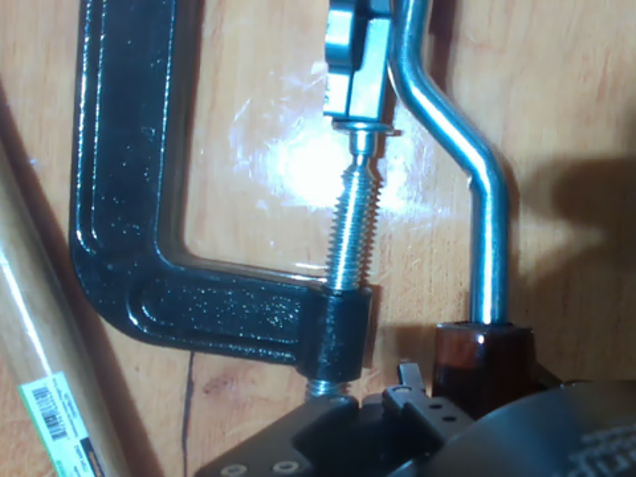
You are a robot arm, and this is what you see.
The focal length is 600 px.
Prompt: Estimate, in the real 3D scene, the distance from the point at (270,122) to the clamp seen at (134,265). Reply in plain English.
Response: Roughly 84 mm in a straight line.

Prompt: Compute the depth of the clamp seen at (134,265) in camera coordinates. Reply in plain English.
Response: It's roughly 262 mm from the lens.

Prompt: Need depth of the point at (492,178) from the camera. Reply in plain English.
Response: It's 192 mm away.

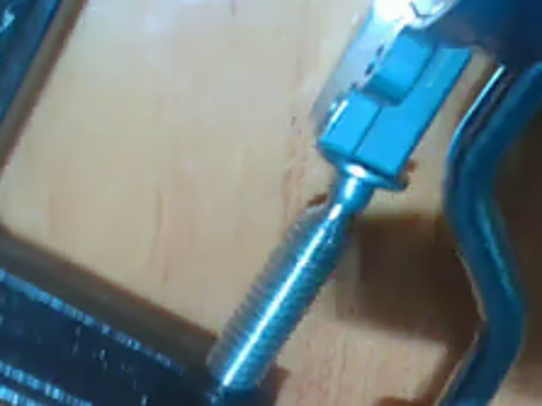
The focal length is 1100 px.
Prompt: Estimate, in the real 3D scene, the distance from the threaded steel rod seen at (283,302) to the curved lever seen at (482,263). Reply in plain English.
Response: Roughly 51 mm in a straight line.

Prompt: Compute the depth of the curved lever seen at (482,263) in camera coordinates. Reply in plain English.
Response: It's roughly 246 mm from the lens.

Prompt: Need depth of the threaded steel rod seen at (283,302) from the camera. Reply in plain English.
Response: It's 267 mm away.

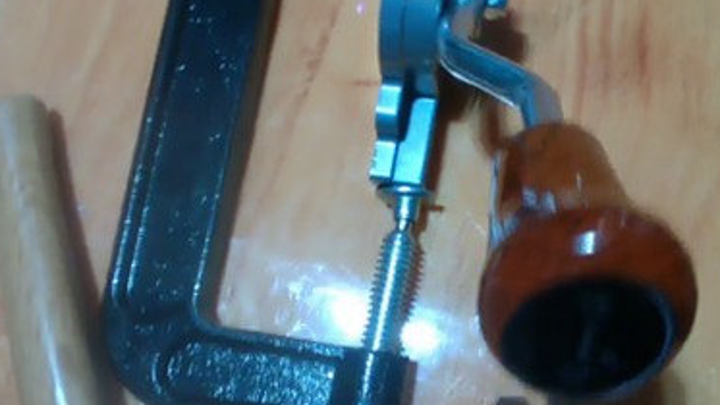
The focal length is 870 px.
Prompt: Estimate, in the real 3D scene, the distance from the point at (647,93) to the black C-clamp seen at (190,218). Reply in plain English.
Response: Roughly 204 mm in a straight line.

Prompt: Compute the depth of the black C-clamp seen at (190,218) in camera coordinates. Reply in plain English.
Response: It's roughly 376 mm from the lens.

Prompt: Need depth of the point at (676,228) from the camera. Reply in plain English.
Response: It's 359 mm away.

